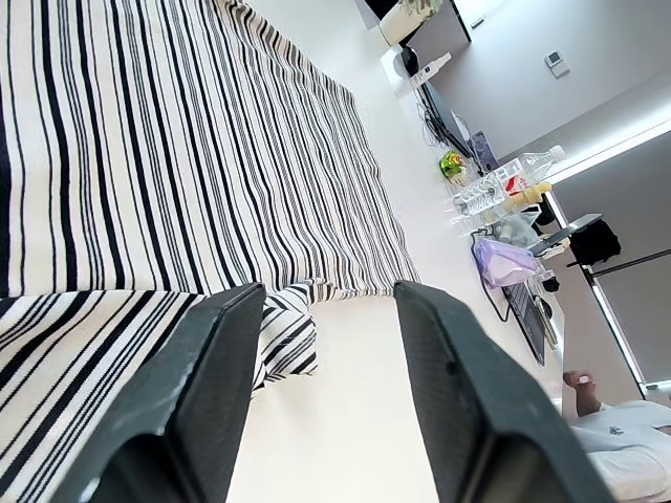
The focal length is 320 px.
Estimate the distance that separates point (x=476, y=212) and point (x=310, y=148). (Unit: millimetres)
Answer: approx 533 mm
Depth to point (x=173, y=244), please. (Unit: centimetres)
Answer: The depth is 16.4 cm.
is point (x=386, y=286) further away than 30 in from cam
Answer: no
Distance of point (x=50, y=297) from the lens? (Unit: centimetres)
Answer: Around 11.4 cm.
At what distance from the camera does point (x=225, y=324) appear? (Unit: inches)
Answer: 2.8 in, roughly.
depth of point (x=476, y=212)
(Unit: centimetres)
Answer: It's roughly 72.4 cm from the lens.
